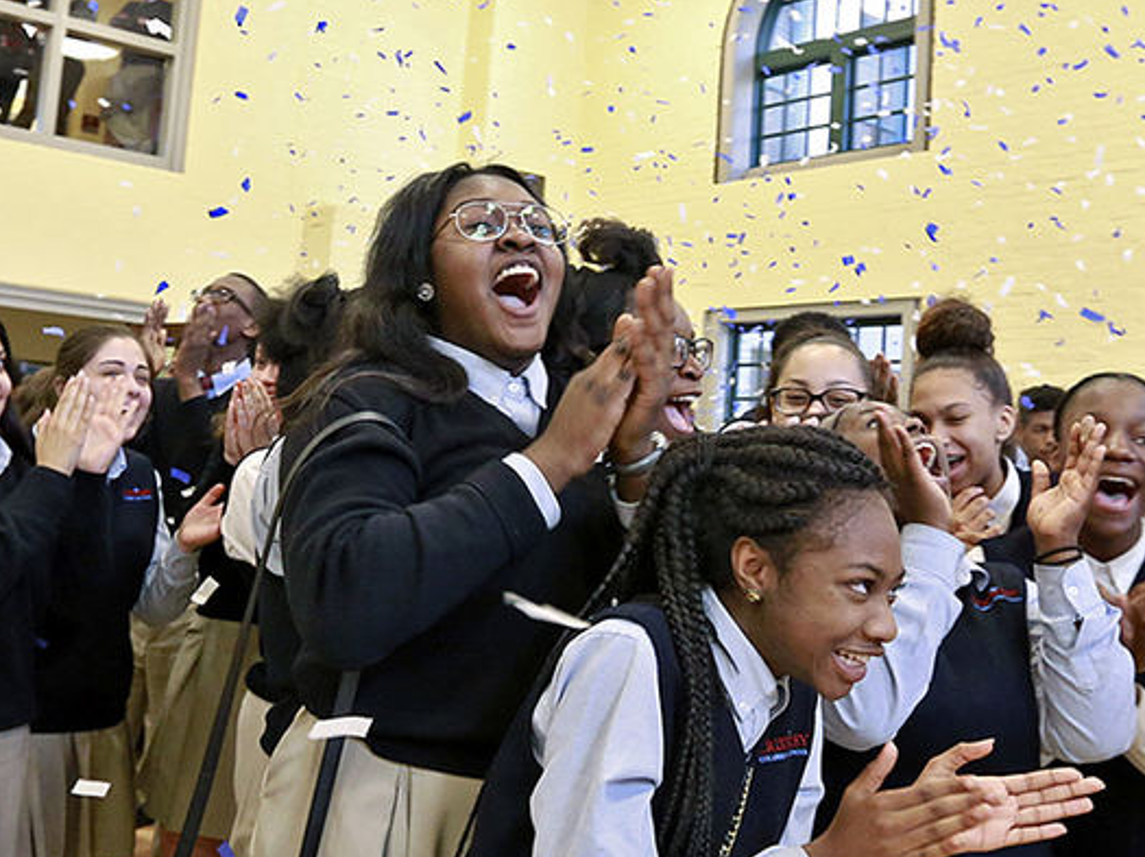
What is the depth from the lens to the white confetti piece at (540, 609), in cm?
135.8
